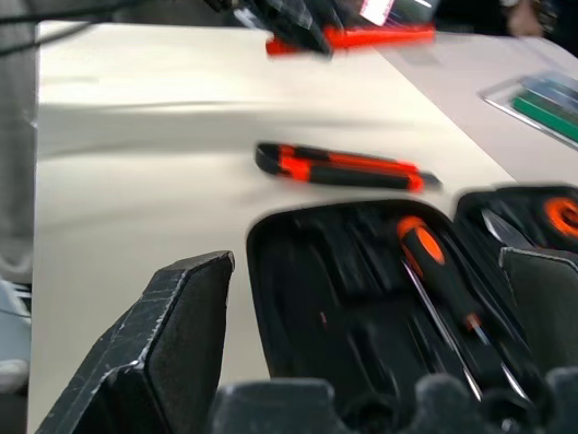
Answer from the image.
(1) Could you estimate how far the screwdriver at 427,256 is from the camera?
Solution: 27.5 cm
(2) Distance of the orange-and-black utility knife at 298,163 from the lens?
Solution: 34.1 cm
